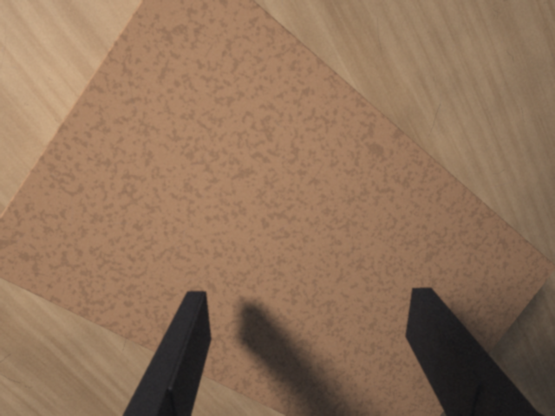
Can you tell how far the box at [258, 216] is from the camera? Report lengths in inches. -> 5.3 inches
distance from camera to the point at [345, 138]? Report lengths in inches. -> 5.3 inches
Give the depth of the point at [364, 230] relative to the camera. Report lengths in inches. -> 5.7 inches
Can you tell if the point at [336, 23] is closer to the camera than the point at [147, 134]? -> No
Which lies at a shorter distance from the camera: the point at [225, 91] or the point at [503, 162]? -> The point at [225, 91]
depth of the point at [318, 277]
Report lengths in inches. -> 5.7 inches
